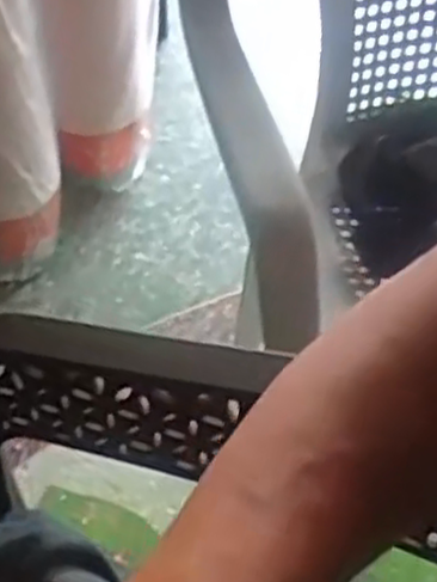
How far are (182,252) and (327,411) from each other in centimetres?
103.1

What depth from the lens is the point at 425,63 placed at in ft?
3.05

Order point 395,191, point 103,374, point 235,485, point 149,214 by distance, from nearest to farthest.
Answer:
point 235,485 → point 103,374 → point 395,191 → point 149,214

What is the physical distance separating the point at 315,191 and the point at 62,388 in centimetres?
50.2

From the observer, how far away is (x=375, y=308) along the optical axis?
343mm

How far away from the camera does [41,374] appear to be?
0.45 m

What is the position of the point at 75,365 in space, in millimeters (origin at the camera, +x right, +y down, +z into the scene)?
(-72, 38, 444)

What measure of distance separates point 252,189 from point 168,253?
2.507 ft

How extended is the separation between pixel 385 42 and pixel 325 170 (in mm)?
141

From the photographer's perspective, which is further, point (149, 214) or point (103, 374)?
point (149, 214)

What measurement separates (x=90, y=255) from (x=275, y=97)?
1.534ft

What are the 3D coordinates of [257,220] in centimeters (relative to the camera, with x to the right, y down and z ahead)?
(2.5, -4.6, 58.1)

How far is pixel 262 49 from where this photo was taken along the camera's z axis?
96.9 cm

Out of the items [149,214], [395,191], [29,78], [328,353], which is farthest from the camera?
[149,214]

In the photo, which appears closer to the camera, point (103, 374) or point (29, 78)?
point (103, 374)

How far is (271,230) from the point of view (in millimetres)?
585

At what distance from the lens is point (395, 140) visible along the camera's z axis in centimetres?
91.1

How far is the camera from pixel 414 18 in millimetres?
889

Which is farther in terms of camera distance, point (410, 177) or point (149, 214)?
point (149, 214)

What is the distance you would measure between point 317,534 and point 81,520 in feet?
2.72

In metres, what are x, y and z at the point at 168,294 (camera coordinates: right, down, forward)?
(-0.074, 0.005, 1.302)

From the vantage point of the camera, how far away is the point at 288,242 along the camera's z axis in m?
0.59

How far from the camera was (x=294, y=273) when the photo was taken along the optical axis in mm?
607
